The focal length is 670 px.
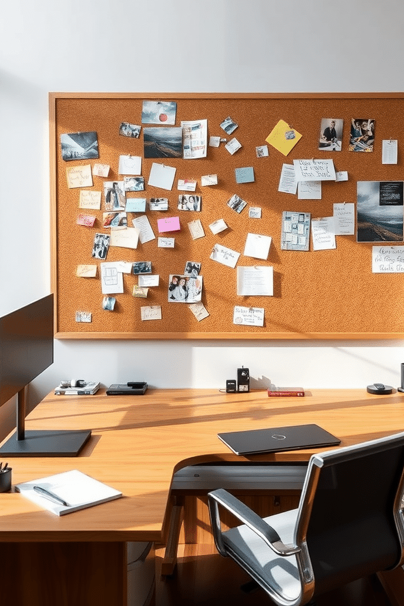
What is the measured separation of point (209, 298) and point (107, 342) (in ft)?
1.65

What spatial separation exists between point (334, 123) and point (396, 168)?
13.5 inches

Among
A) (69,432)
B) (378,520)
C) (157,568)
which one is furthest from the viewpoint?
(157,568)

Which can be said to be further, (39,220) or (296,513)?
(39,220)

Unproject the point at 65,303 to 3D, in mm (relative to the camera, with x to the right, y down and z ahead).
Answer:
(-612, -2, 3040)

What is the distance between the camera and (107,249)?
3011mm

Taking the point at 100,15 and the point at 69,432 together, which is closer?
the point at 69,432

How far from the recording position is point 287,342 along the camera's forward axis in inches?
120

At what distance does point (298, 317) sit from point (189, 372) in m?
0.55

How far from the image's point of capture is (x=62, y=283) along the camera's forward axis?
119 inches

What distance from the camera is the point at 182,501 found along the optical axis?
295 cm

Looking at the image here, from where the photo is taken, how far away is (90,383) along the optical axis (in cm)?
303

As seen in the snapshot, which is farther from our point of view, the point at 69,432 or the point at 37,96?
the point at 37,96

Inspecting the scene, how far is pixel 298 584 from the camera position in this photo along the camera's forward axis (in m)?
1.87

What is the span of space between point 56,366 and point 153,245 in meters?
0.71

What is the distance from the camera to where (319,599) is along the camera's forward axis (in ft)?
8.53

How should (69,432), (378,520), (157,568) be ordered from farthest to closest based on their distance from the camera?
1. (157,568)
2. (69,432)
3. (378,520)

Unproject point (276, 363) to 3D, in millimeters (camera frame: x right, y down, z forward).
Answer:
(337, 272, 3056)

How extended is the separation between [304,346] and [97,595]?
1564mm

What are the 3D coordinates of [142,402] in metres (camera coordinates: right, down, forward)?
(-0.25, 0.41, 2.82)

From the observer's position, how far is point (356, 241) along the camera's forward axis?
2972 mm

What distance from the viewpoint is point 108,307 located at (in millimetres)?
3031

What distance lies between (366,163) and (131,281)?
1.18 metres
